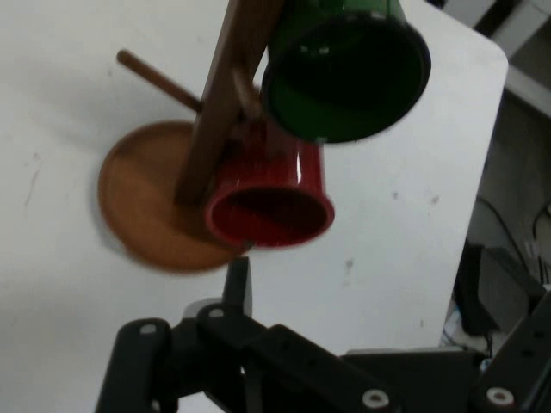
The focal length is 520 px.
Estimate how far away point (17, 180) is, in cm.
42.4
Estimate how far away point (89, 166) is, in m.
0.448
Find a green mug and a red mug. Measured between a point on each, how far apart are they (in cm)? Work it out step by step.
Green mug: pixel (349, 69), depth ≈ 33.3 cm
Red mug: pixel (269, 201), depth ≈ 45.1 cm
Difference across the image ≈ 9.9 cm
Depth difference = 45.1 − 33.3 = 11.8 cm
Distance = √(difference across the image² + depth difference²) = √(9.9² + 11.8²) = 15.4 cm
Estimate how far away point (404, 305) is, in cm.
48.5
